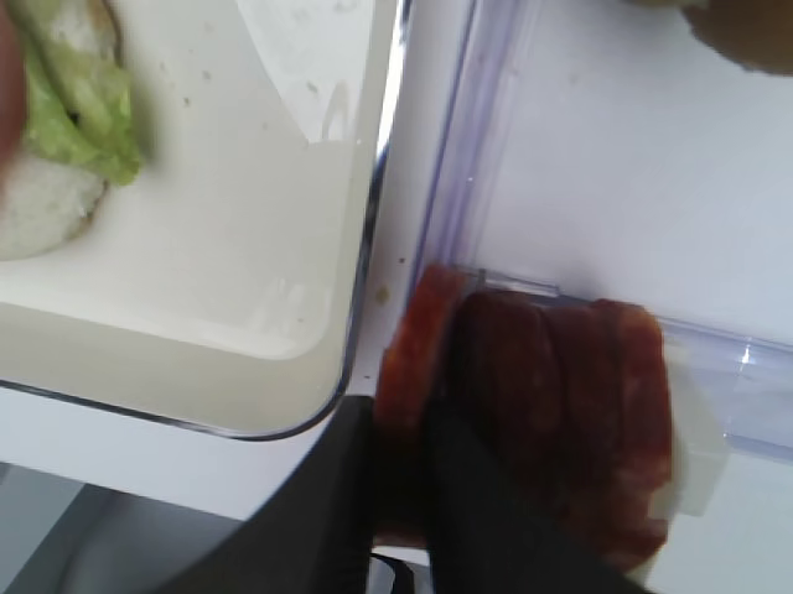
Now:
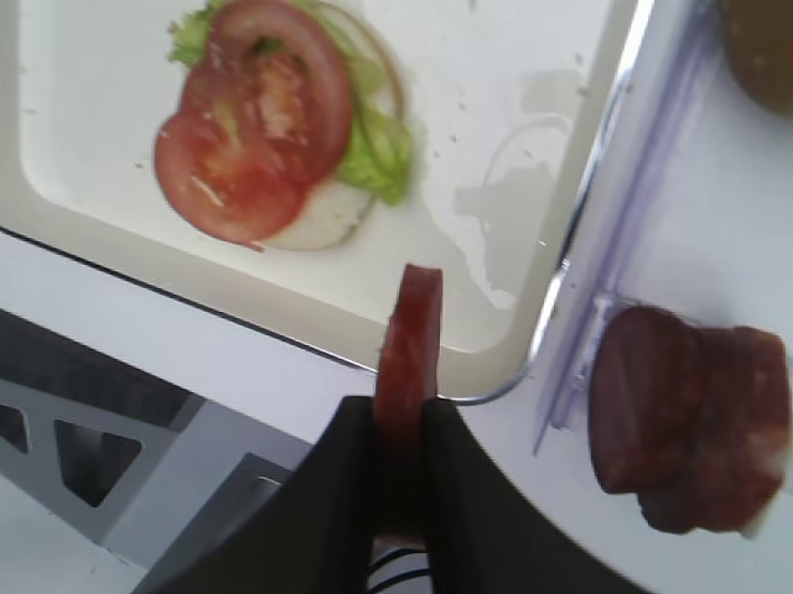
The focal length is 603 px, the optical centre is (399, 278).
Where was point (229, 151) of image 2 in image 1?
out of view
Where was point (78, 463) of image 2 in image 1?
out of view
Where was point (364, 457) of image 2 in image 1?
on the gripper
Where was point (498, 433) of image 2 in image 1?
hidden
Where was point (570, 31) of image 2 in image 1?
out of view
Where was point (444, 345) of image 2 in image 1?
[253, 355]
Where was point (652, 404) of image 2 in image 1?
[497, 434]
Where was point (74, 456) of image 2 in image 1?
out of view
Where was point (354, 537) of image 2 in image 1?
on the gripper
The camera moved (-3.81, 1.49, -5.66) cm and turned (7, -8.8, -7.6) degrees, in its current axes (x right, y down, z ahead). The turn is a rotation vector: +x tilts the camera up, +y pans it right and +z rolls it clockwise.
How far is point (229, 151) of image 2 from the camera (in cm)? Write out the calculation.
In image 1: out of view, so can't triangulate
Depth ≈ 22.3 cm
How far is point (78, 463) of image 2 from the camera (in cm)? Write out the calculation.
In image 1: out of view, so can't triangulate
Depth ≈ 45.7 cm
